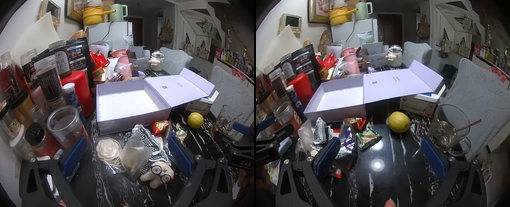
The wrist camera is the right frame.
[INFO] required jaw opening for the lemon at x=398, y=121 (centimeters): 6.2
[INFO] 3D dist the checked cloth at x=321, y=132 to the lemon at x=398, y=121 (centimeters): 19.2
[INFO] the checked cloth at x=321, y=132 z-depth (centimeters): 19.9
